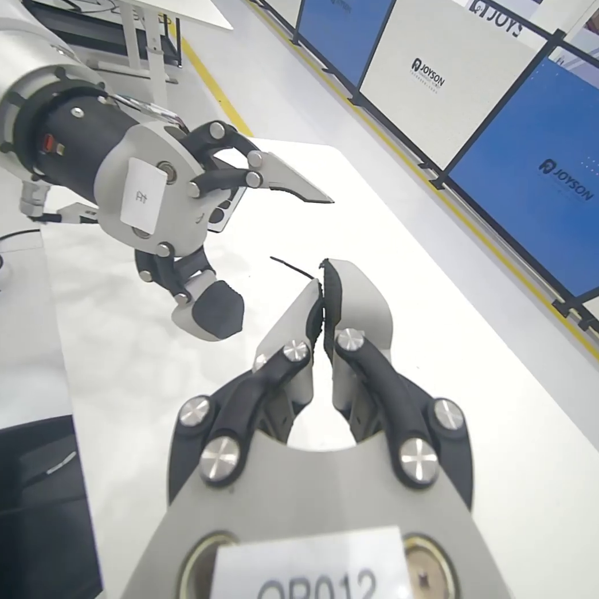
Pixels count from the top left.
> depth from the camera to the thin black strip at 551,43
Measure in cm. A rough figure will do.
Roughly 156cm
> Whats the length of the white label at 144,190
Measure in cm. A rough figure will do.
Roughly 4cm
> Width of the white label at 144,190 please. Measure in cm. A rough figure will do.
Roughly 2cm
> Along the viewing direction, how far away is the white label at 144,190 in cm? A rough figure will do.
Roughly 14cm
